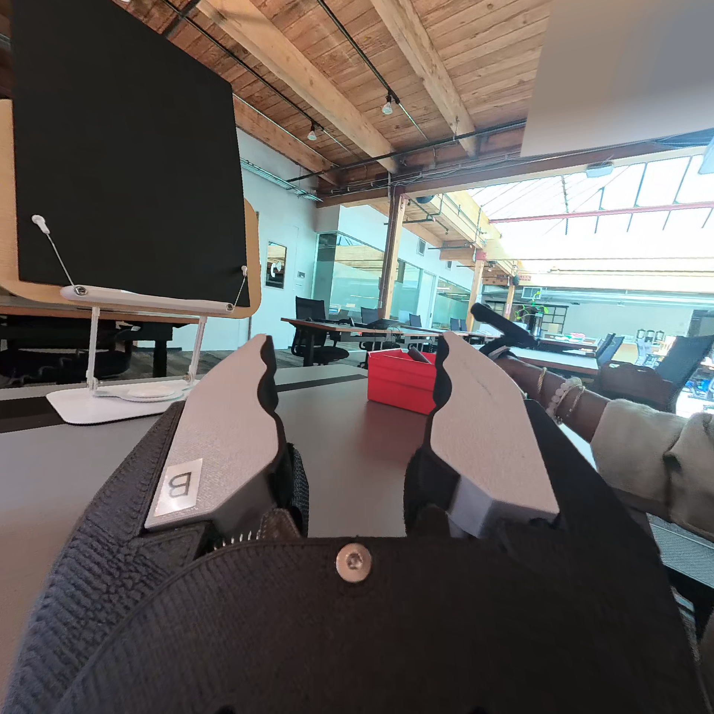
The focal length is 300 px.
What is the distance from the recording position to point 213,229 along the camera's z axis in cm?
51.6

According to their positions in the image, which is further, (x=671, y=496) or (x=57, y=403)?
(x=57, y=403)

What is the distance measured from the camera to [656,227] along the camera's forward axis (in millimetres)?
4806

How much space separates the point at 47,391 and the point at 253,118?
16.344ft

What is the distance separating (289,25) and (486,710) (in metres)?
4.240

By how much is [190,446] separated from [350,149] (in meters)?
5.751

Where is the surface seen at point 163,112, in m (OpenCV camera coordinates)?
(-0.306, -0.386, 0.473)

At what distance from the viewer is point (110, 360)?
1651mm

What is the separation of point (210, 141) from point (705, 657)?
810 millimetres

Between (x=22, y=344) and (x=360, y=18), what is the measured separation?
3.576m

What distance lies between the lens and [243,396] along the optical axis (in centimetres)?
9.0

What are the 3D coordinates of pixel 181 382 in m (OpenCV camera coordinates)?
(-0.339, 0.049, 0.578)

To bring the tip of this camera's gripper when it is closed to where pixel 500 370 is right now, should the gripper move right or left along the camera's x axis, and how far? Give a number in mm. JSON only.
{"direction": "right", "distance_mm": 49}

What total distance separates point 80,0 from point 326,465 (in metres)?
0.704

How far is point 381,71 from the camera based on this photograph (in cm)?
320.2

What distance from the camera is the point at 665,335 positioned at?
489.5cm

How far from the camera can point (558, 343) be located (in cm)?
258.2

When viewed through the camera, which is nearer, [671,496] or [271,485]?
[271,485]

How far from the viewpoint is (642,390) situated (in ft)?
5.471

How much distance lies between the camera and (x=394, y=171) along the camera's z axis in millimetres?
4751

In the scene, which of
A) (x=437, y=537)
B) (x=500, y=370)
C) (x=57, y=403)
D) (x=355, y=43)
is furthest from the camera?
(x=355, y=43)

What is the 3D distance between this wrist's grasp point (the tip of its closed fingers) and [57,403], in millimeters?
495

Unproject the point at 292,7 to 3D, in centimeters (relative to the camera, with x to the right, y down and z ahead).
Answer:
(-56.9, -306.5, 262.5)

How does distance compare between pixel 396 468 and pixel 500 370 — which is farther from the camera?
pixel 396 468

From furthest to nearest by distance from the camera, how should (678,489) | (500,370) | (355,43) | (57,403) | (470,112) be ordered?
1. (470,112)
2. (355,43)
3. (57,403)
4. (678,489)
5. (500,370)

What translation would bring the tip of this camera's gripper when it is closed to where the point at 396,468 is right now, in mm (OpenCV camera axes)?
(47, 142, 213)

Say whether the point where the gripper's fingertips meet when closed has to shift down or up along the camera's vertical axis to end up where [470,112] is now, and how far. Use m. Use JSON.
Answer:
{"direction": "up", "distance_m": 2.974}
